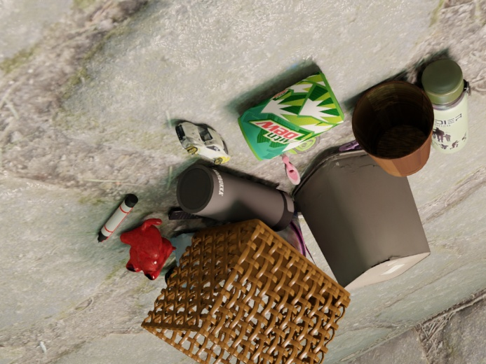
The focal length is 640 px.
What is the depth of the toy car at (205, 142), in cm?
97.0
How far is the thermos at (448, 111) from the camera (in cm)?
112.7
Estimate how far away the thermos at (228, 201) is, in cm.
115.1
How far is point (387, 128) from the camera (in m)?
1.045
